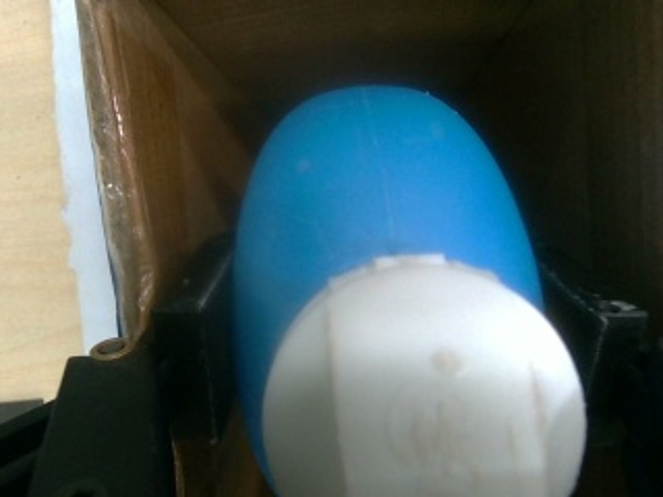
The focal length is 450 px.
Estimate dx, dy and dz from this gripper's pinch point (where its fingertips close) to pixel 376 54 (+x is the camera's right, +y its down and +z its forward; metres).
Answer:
(0.004, -0.068, 0.026)

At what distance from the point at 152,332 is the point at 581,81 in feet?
0.332

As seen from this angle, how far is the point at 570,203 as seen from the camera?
99mm

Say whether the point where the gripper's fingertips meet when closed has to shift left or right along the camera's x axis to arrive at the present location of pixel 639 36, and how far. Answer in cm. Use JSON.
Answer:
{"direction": "right", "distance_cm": 4.4}

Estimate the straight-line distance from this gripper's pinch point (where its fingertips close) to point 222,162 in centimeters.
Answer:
5.3

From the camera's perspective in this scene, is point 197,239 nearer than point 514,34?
Yes

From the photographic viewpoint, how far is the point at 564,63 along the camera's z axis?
0.105 metres

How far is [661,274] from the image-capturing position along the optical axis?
0.069m

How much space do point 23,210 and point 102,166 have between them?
24.1 cm

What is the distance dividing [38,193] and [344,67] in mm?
222

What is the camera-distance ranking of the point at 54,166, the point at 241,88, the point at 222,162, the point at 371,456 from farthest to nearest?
the point at 54,166
the point at 241,88
the point at 222,162
the point at 371,456

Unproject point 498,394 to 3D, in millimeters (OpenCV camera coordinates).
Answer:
(20, 18, 55)

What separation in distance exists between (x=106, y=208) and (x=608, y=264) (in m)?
0.093

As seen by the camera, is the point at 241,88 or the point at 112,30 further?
the point at 241,88

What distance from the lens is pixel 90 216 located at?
0.256m

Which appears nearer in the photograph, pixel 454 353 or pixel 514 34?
pixel 454 353

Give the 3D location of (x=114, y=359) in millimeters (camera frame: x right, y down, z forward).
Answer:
(-32, 17, 67)

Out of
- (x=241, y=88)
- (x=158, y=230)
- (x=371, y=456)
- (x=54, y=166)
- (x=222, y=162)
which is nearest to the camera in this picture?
(x=371, y=456)

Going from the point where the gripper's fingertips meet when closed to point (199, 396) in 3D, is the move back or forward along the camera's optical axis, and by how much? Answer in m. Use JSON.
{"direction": "back", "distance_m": 0.040}

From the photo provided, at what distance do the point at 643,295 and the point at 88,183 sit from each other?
267mm

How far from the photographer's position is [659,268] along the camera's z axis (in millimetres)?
70

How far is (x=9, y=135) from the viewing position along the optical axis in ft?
0.893

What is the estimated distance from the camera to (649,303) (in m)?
0.073

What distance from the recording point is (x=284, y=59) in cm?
13.3

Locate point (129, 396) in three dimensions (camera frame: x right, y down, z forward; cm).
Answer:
(-2.7, 2.0, 6.1)

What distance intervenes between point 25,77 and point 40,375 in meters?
0.182

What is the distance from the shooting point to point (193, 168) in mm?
107
